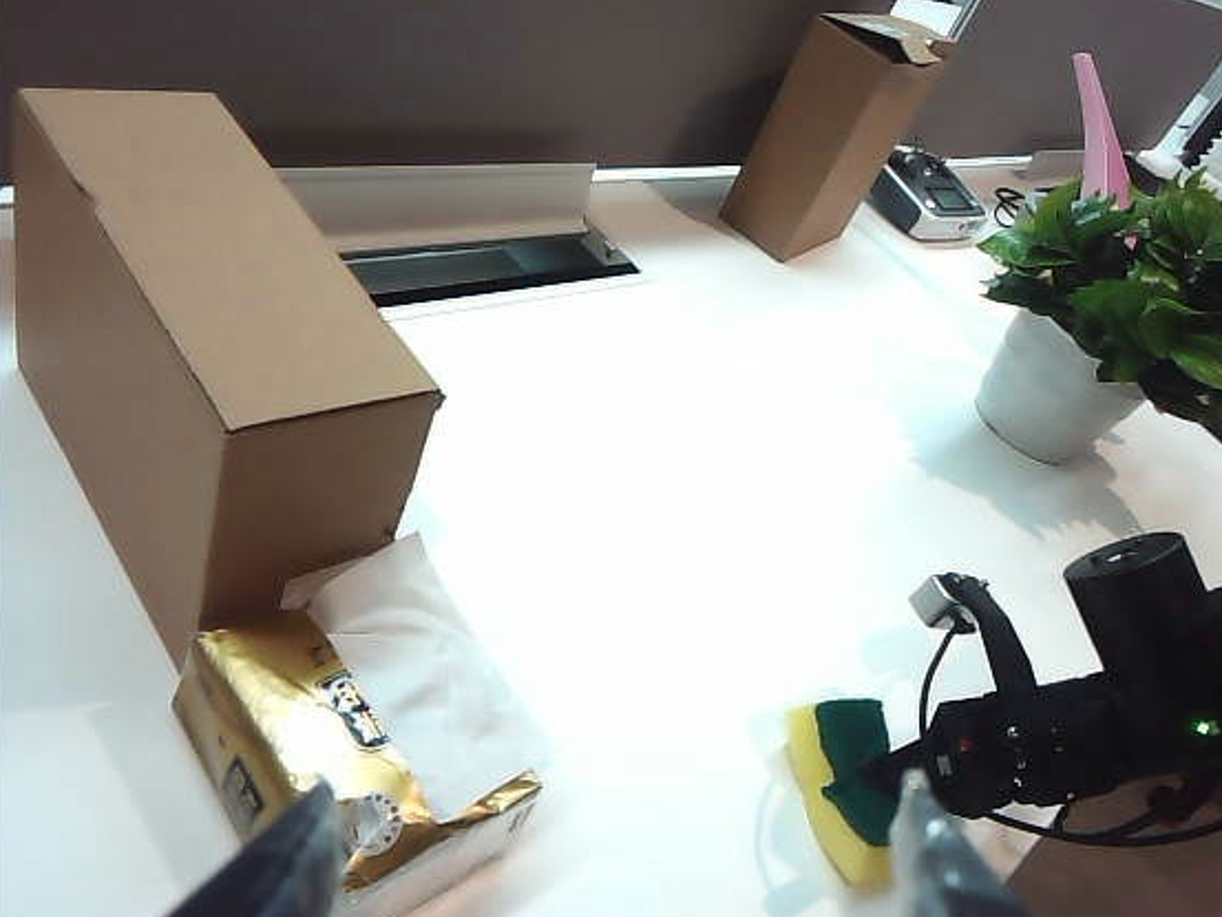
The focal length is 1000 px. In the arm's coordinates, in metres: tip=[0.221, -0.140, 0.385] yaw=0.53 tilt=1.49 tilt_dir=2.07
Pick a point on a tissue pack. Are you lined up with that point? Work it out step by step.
Tissue pack: pixel (343, 761)
Going straight down, the gripper lands: below the image
Error right in the image ≈ -0.045 m
Error up in the image ≈ 0.204 m
Image right, in the arm's axes = (cos(yaw), sin(yaw)) = (cos(0.53), sin(0.53)) = (0.863, 0.506)
Image up, in the arm's axes = (-sin(yaw), cos(yaw)) = (-0.506, 0.863)
Move = error right × image right + error up × image up = -0.045 × (0.863, 0.506) + 0.204 × (-0.506, 0.863) = (-0.142, 0.153) m
Goal = tip + move = (0.221, -0.140) + (-0.142, 0.153) = (0.079, 0.013) m
Distance to move = √((-0.142)² + 0.153²) = 0.209 m
Lined up (within 0.02 m)? 0.209 ≥ 0.02, so no
